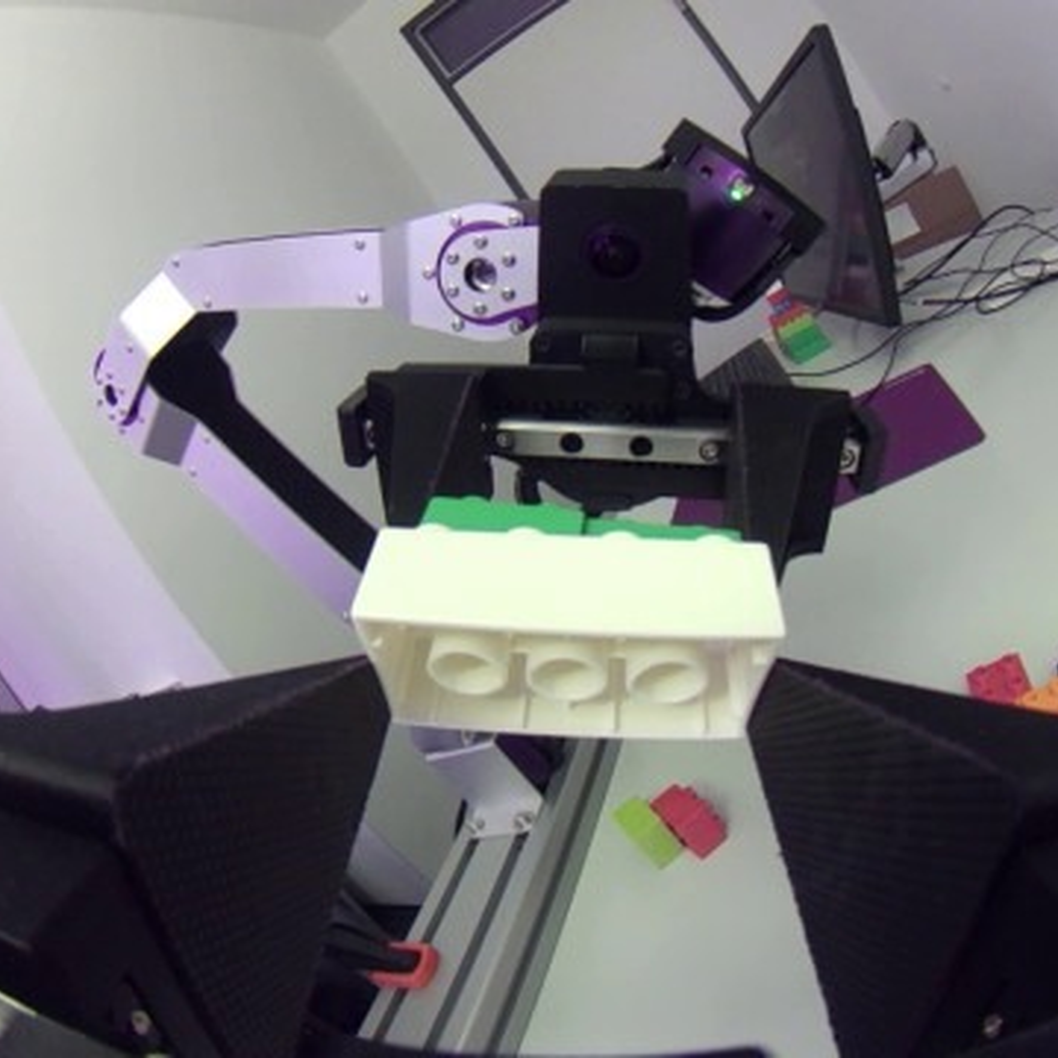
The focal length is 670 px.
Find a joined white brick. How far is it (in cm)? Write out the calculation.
Location: (568, 624)
Edges: (353, 628), (779, 641)
Apparent span = sqrt((779 - 353)^2 + (641 - 628)^2) = 426 px
True span ≈ 6.5 cm
Distance from the camera = focal length * true span / apparent span = 670 * 6.5 / 426 = 10.2 cm
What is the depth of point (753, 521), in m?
0.132
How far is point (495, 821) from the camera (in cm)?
38.2
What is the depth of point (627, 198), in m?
0.173
